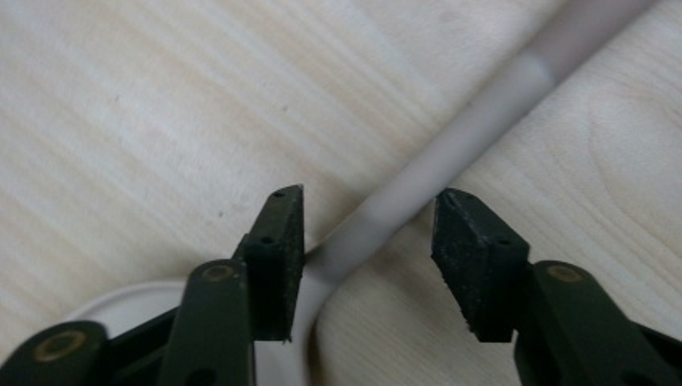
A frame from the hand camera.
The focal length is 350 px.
the handle at (473, 103) depth (centimetres): 10.9
camera depth of the surface at (382, 353) (centimetres): 12.4
the surface at (214, 188) observed depth (centimetres): 11.9
the surface at (78, 150) camera depth (centimetres): 12.2
range to the surface at (642, 82) (centimetres): 10.5
the surface at (129, 240) z distance from camera (centimetres): 12.4
